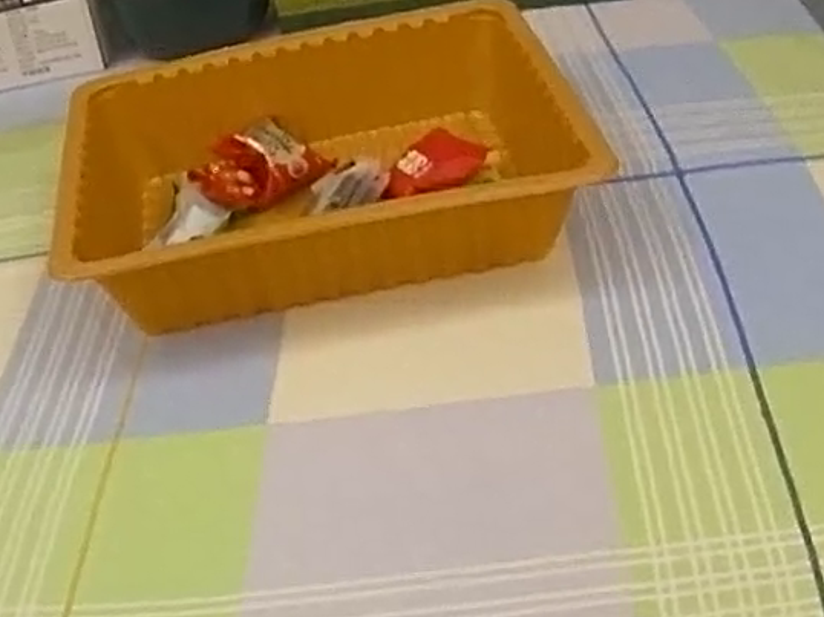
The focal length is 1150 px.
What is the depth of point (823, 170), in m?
0.58
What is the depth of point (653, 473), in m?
0.45
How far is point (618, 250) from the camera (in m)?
0.56
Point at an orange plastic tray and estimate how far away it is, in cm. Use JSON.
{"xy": [535, 69], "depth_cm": 58.0}
